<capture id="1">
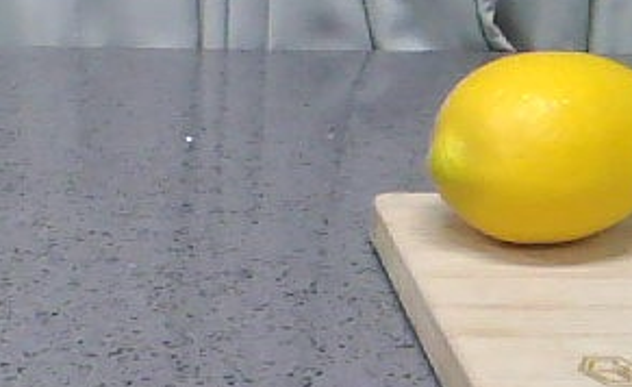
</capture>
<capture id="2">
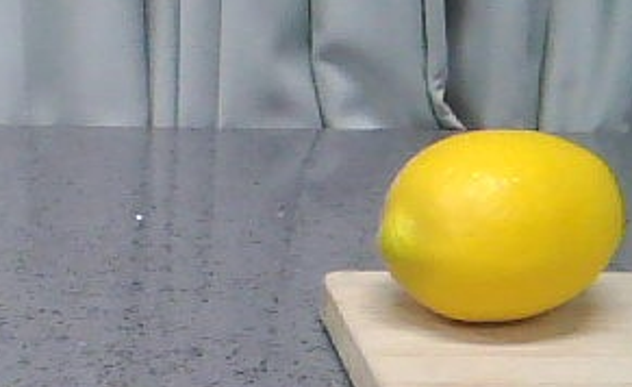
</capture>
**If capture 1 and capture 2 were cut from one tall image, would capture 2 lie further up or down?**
Up.

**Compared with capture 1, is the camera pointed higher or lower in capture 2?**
Higher.

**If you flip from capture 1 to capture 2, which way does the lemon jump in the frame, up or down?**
Down.

